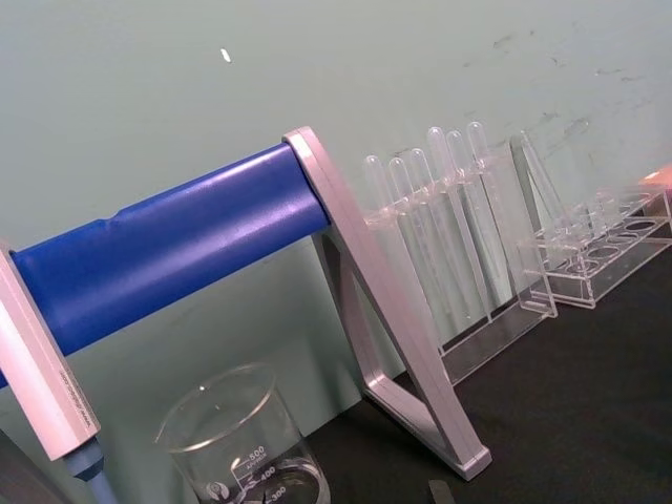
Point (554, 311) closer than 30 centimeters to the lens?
No
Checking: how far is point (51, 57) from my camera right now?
35.4 centimeters
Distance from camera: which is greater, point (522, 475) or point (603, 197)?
Point (603, 197)
